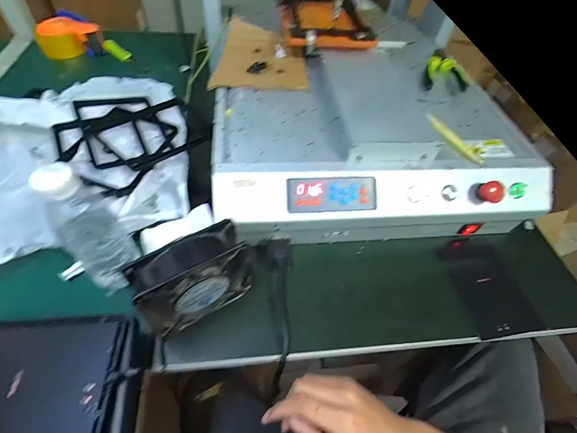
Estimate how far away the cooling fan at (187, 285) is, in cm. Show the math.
Opposite edges: (135, 306), (250, 249)
Real span ≈ 14.3 cm
Apparent span = √((250 - 135)² + (306 - 249)²) = 128 px
Focal length ≈ 310 px
Distance from the camera = focal length × real span / apparent span = 310 × 14.3 / 128 = 34.6 cm
